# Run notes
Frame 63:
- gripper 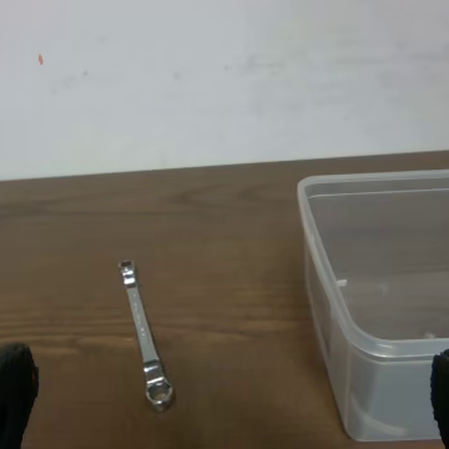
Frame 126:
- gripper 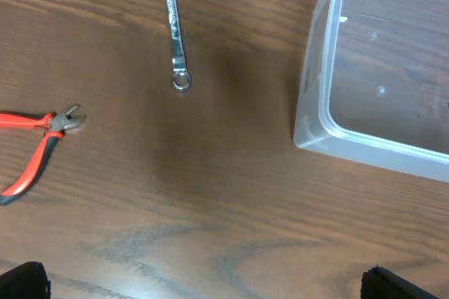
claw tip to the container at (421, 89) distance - 35.1 cm.
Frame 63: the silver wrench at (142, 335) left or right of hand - Left.
